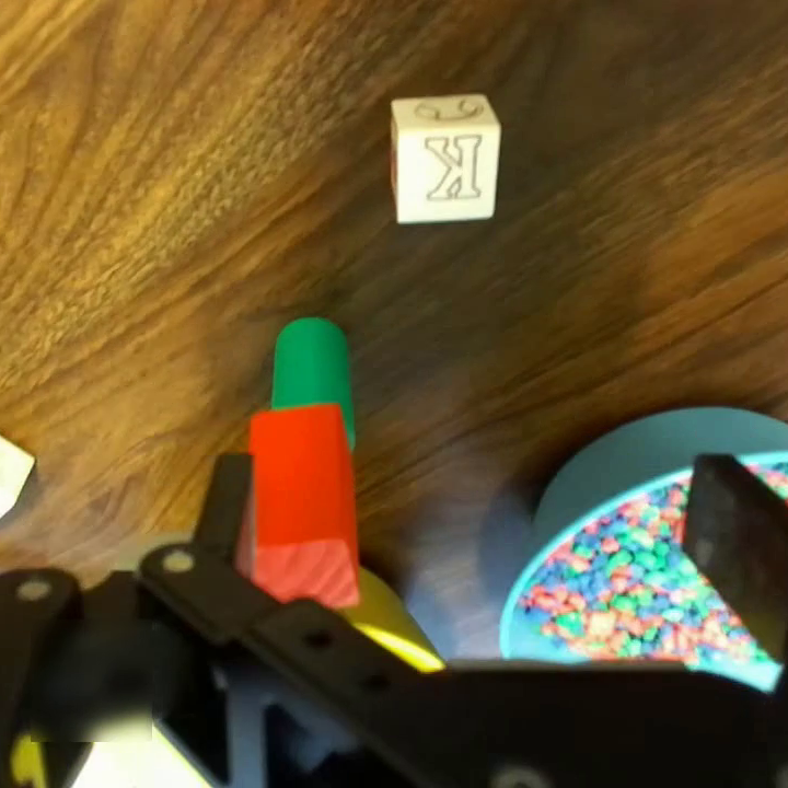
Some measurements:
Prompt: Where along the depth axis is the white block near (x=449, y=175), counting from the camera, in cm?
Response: 24.3 cm.

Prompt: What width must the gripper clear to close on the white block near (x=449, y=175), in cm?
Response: 3.2 cm.

